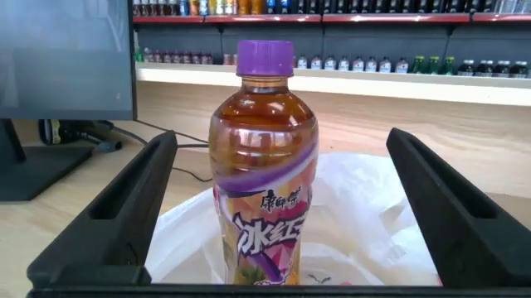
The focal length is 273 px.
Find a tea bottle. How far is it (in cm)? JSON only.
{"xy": [265, 166], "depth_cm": 12.2}
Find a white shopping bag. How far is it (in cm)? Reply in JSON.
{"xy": [374, 206], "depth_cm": 20.1}
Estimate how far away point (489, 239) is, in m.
0.068
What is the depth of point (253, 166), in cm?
12.3
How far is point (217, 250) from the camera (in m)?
0.246
